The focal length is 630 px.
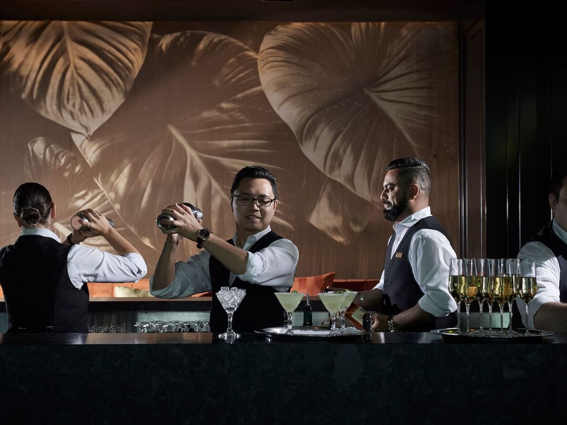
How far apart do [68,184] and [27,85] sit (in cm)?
104

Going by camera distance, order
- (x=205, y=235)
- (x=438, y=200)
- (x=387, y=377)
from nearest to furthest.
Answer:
(x=387, y=377) < (x=205, y=235) < (x=438, y=200)

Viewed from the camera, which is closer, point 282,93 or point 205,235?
point 205,235

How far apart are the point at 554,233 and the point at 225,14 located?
14.1 ft

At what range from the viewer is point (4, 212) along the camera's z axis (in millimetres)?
6008

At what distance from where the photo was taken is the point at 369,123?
19.9 feet

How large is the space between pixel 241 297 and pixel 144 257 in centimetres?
438

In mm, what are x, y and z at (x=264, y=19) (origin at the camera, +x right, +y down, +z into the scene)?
(-178, -1839, 6008)

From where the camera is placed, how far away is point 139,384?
1.58 metres

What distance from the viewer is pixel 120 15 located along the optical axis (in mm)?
5961

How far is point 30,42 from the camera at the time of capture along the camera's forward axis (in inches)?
239

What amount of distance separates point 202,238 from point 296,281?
369 centimetres

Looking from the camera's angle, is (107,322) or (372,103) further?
(372,103)

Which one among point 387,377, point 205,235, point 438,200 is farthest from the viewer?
point 438,200

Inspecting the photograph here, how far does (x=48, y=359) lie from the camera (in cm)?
156

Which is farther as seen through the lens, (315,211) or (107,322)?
(315,211)

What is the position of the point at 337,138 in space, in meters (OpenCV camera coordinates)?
(0.52, -0.71, 6.03)

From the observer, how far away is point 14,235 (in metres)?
6.02

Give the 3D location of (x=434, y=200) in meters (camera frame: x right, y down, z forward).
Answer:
(1.43, -0.11, 5.97)

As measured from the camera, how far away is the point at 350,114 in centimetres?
605

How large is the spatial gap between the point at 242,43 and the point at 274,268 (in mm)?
4235

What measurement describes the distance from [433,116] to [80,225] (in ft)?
13.6

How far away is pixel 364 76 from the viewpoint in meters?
6.07
